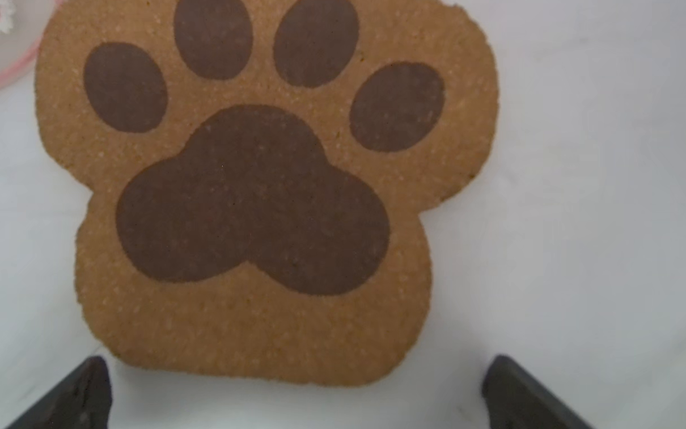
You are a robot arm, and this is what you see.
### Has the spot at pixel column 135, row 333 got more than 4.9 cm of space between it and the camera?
yes

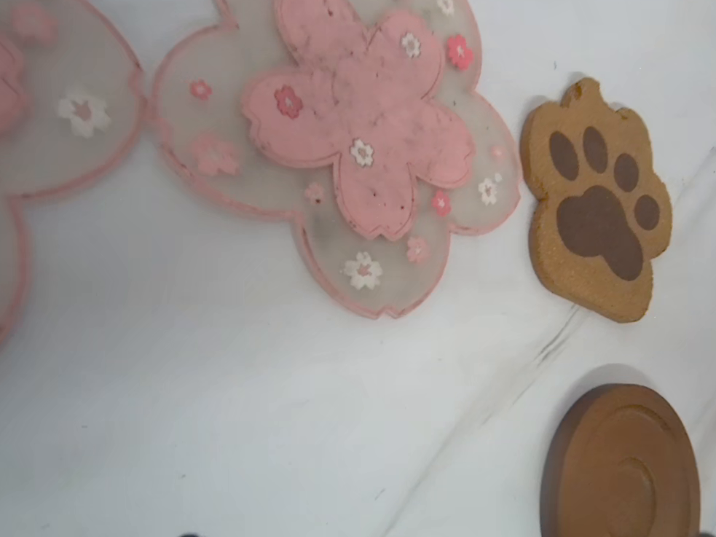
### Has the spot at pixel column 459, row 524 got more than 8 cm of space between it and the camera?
yes

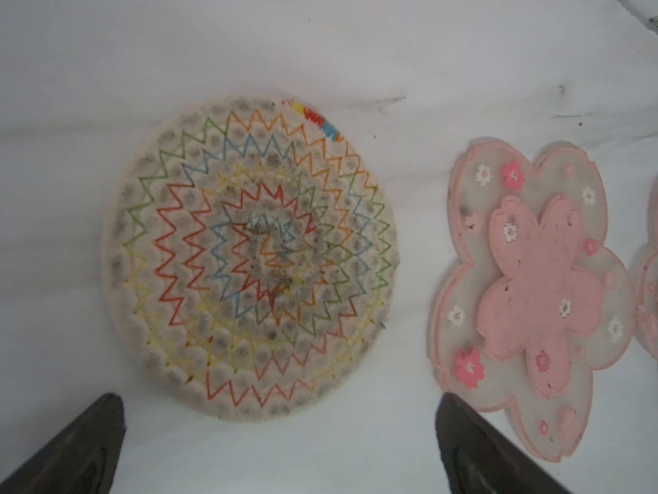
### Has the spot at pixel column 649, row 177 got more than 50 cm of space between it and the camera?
no

